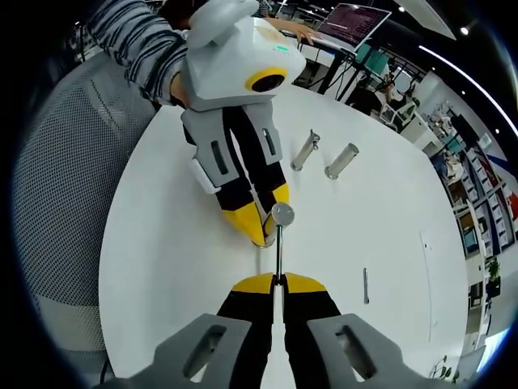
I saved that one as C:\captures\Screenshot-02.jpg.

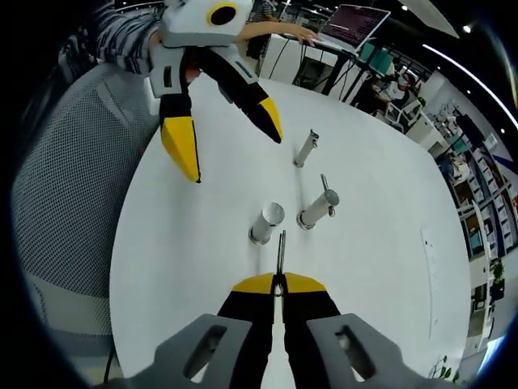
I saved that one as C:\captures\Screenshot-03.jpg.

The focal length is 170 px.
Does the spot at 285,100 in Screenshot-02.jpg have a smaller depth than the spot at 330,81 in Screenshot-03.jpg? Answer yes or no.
Yes

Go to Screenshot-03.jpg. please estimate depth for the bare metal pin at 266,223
140 mm

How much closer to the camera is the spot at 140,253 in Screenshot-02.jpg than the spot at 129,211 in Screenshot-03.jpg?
28 mm

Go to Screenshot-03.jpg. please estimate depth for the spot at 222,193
209 mm

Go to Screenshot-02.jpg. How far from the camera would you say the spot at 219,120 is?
112 mm

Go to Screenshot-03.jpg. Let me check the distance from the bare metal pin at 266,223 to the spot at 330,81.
787 mm

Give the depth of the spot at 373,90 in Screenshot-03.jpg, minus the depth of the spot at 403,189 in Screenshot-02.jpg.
1241 mm

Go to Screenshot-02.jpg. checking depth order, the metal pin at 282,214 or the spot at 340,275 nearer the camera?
The metal pin at 282,214

